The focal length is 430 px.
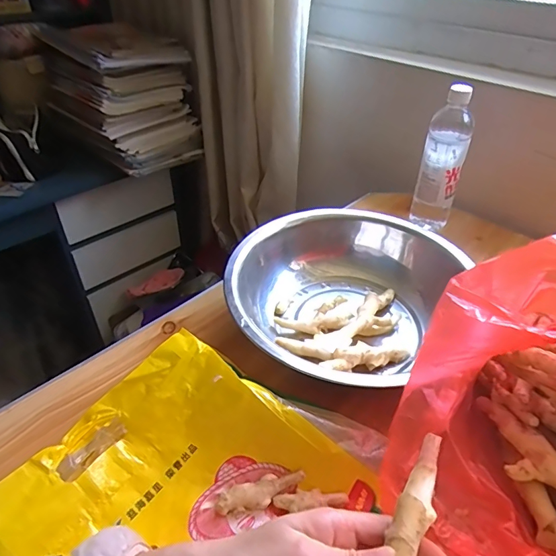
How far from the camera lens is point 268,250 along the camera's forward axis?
0.574 m

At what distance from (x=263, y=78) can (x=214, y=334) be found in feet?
1.875

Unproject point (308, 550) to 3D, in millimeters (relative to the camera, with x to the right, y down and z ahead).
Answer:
(19, 170, 270)

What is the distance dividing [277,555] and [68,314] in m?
1.144

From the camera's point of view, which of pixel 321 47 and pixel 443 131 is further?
pixel 321 47

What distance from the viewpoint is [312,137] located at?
1.009 meters

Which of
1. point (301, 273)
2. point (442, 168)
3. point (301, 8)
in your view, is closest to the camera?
point (301, 273)

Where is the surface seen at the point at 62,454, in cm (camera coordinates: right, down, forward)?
(-18.8, 15.4, 37.8)

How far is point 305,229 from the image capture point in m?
0.598

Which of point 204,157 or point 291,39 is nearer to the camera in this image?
point 291,39

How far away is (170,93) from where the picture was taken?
94.6 cm

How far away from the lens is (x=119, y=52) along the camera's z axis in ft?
2.806

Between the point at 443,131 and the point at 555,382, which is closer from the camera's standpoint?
the point at 555,382

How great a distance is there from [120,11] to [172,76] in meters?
0.285

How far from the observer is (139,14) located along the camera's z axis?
103.2 centimetres

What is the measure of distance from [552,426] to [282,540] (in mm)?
279

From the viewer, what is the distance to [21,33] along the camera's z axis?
93.4 cm

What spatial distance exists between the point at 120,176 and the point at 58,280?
350 mm

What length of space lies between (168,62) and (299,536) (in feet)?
3.085

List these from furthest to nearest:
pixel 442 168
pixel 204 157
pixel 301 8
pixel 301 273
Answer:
pixel 204 157 → pixel 301 8 → pixel 442 168 → pixel 301 273

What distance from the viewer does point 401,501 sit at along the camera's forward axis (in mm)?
297

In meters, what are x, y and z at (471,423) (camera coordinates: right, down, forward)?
(0.201, 0.151, 0.450)

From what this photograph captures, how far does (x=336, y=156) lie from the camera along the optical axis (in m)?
0.988
